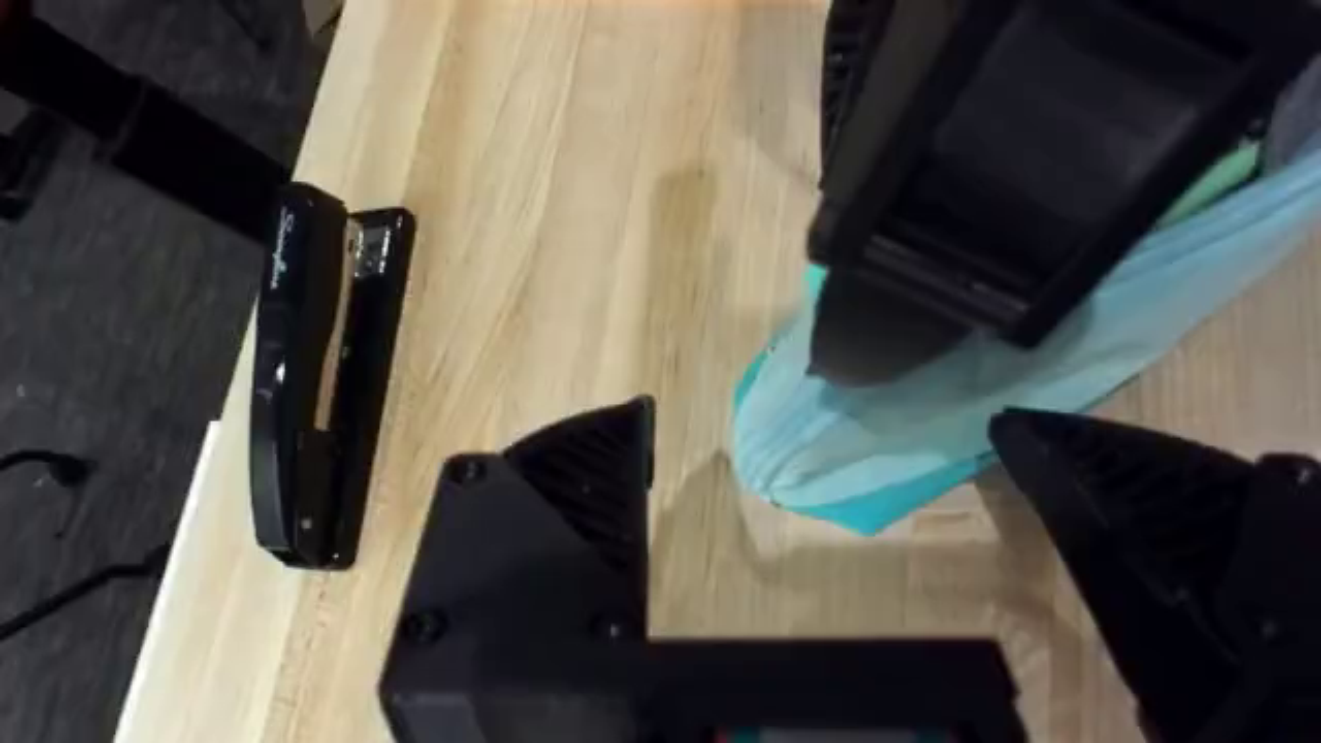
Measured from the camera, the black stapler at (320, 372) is 35.3 cm away.
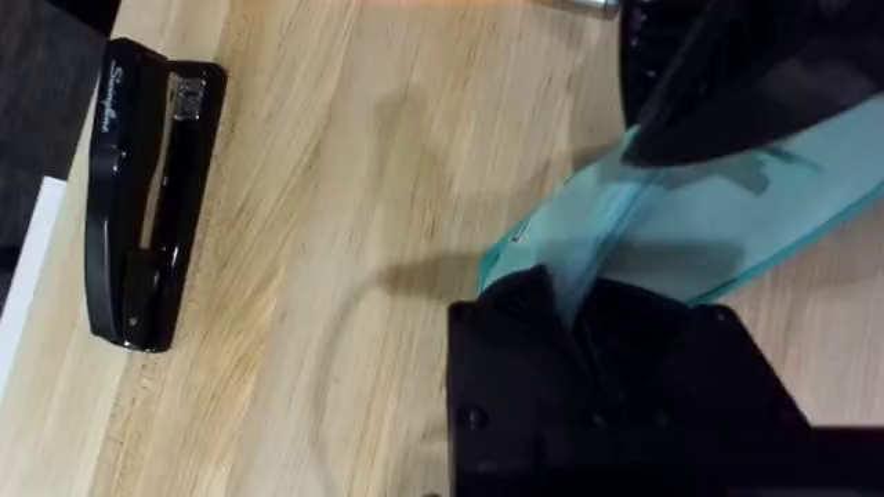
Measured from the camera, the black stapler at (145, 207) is 29.3 cm away.
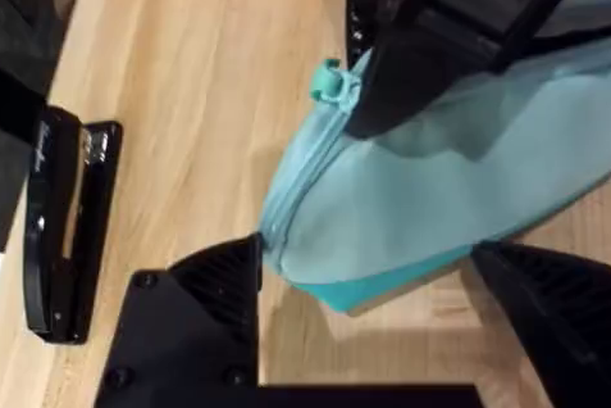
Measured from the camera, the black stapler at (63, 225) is 35.4 cm away.
